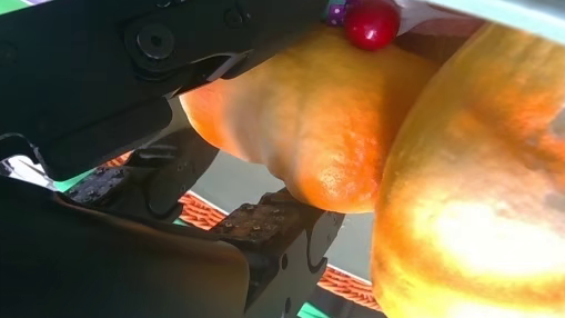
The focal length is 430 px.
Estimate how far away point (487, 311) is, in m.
0.083
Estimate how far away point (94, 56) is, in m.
0.074
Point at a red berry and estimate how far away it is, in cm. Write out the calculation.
Location: (373, 17)
Opposite edges: (352, 43), (393, 2)
Apparent size = √((393 - 352)² + (43 - 2)²) = 58 px
Actual size ≈ 1.3 cm
Depth = focal length · actual size / apparent size = 430 · 1.3 / 58 = 9.6 cm
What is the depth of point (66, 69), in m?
0.071
